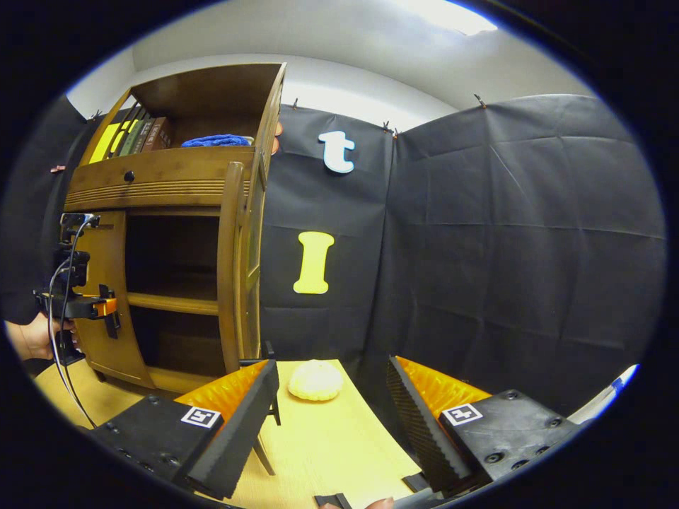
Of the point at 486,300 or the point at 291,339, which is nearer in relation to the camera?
the point at 486,300

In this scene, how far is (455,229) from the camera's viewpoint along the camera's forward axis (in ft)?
2.50

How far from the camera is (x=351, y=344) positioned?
1.08m

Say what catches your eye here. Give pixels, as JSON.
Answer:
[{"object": "table", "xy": [329, 452]}]

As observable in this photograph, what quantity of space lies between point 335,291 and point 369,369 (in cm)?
51.1

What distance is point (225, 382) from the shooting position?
0.10 m

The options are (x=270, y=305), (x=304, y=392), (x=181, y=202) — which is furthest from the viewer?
(x=270, y=305)

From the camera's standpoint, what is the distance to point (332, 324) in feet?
3.44

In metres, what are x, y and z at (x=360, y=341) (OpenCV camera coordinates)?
(0.112, 0.515, 1.098)

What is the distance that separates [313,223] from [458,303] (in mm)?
710

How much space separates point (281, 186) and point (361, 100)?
34.89 inches

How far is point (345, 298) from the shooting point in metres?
1.06

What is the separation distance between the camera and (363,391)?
3.350ft

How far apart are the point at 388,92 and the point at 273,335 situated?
1.86m

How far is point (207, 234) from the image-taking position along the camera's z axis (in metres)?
0.72

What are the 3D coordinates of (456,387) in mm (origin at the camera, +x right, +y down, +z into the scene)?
(61, 76, 86)

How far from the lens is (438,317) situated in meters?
0.76

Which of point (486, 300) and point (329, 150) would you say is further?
point (329, 150)
